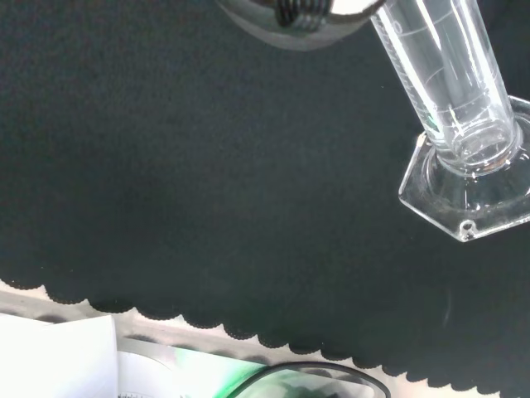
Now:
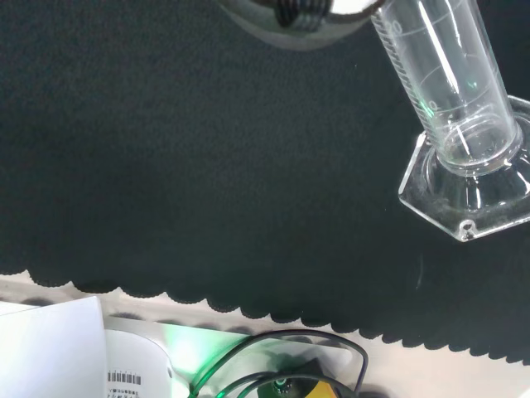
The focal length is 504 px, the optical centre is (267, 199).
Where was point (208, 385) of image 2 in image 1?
out of view
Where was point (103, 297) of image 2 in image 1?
[117, 317]
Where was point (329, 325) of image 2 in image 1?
[350, 359]
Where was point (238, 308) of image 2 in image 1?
[256, 336]
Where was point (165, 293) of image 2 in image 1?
[180, 316]
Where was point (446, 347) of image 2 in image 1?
[473, 388]
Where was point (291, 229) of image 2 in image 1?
[312, 254]
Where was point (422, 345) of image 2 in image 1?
[449, 385]
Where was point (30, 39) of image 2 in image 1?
[57, 51]
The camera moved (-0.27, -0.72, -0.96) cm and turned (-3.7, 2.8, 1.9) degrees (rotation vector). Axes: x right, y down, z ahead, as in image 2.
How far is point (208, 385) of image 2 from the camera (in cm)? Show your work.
Match in image 1: out of view, so can't triangulate
Depth by eye ~ 50.3 cm
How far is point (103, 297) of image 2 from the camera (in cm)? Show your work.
Match in image 1: (117, 317)
Lens distortion: small
Without the rotation = (117, 317) rotated by (3.7, -2.8, -1.9) degrees = (95, 290)
Parallax in x = 95 - 103 = -8 px, too small to triangulate
Depth by eye ~ 40.9 cm
